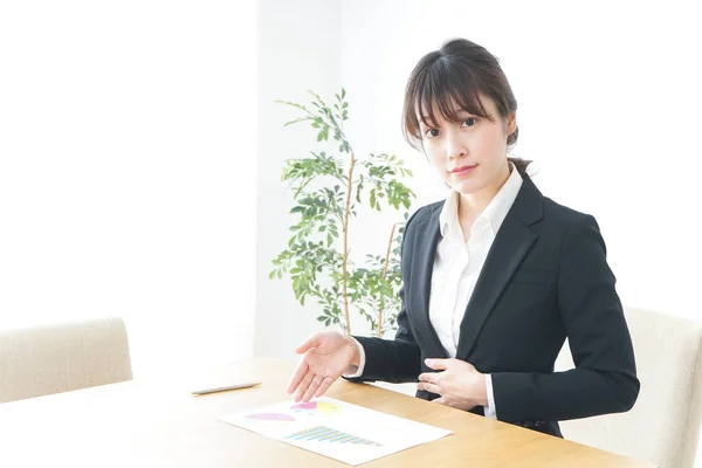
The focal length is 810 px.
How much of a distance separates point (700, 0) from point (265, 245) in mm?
2062

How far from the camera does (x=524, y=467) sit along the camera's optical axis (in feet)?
3.80

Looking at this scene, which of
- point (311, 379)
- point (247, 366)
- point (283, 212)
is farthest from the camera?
point (283, 212)

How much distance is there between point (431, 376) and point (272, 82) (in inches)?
97.6

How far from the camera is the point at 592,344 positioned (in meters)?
1.51

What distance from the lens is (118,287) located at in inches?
123

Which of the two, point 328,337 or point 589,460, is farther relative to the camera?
point 328,337

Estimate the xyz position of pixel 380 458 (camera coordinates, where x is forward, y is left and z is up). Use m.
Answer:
(1.20, -0.04, -0.33)

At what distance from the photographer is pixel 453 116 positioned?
1.61m

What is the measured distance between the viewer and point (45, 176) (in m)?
2.89

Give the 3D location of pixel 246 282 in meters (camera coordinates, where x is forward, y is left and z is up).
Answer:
(3.56, 0.46, -0.21)

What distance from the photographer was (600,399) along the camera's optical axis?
148 centimetres

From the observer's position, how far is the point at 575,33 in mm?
3010

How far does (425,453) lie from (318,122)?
211cm

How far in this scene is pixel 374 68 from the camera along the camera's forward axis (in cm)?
389

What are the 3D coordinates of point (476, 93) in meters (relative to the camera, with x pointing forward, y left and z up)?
(1.60, -0.25, 0.28)

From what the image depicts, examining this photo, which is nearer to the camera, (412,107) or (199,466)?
(199,466)

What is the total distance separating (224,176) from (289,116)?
533mm

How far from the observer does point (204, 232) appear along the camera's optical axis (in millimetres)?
3406

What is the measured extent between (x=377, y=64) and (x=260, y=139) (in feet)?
2.22

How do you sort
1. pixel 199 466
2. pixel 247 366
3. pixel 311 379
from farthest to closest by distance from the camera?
pixel 247 366, pixel 311 379, pixel 199 466

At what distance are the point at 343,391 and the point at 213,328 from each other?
6.36ft

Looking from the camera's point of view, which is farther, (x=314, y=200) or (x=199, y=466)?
(x=314, y=200)
